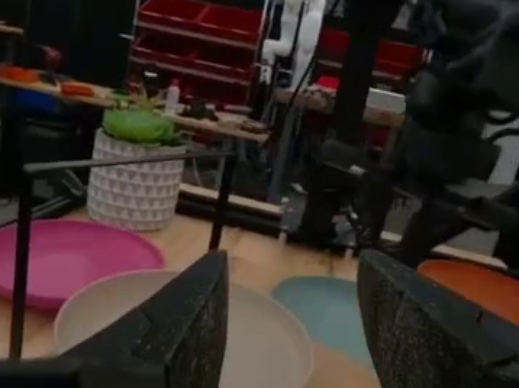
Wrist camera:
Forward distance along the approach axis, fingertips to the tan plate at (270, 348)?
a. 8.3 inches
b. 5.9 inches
a.
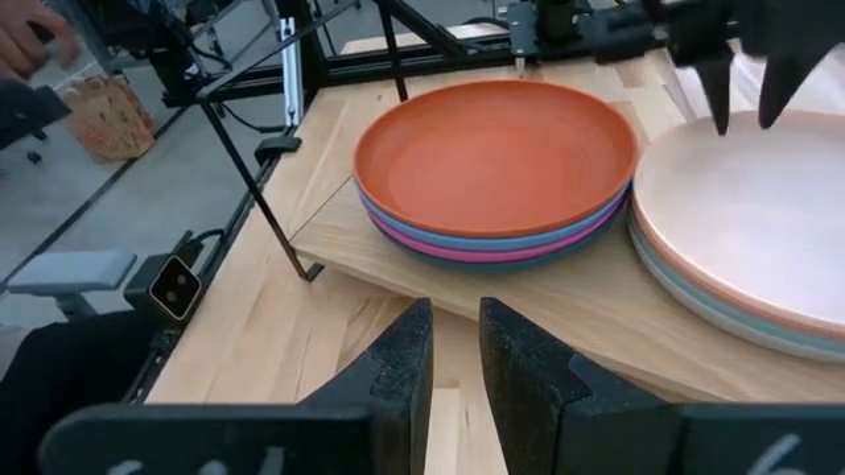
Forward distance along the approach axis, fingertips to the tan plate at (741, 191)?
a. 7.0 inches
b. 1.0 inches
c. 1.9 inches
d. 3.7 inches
a.
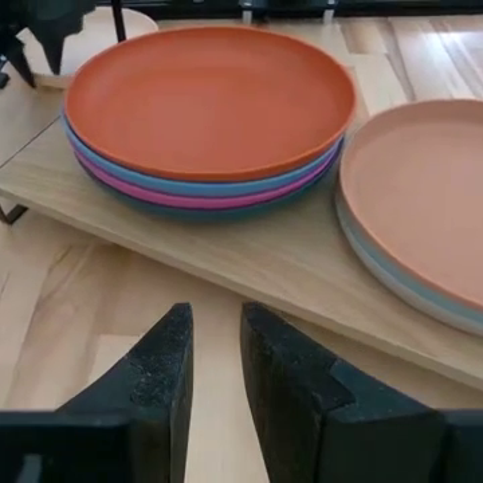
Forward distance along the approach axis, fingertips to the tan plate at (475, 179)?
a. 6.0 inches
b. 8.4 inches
b.
